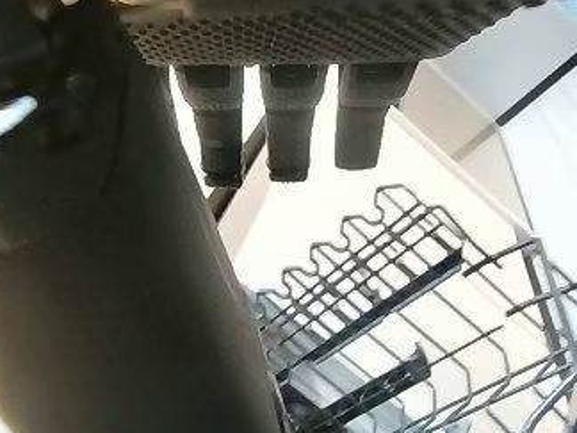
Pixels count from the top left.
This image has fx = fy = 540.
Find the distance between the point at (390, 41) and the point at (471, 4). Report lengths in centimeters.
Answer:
Around 1.4 cm.
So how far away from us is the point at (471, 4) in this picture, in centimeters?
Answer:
Around 6.6 cm.
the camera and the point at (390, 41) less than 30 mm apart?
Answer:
No.
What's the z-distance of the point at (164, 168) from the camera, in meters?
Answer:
Around 0.059 m.
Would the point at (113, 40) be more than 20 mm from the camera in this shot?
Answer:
Yes.
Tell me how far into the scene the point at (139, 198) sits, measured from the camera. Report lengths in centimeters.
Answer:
Around 5.6 cm.
